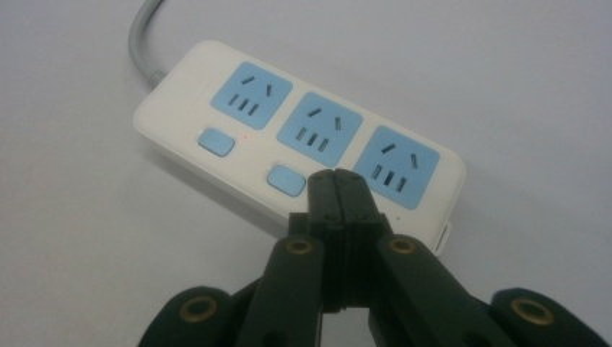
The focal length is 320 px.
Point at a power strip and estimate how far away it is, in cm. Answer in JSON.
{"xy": [247, 125], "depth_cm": 16.1}
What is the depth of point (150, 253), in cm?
16.7
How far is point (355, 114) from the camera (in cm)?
16.1
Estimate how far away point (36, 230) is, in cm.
17.3
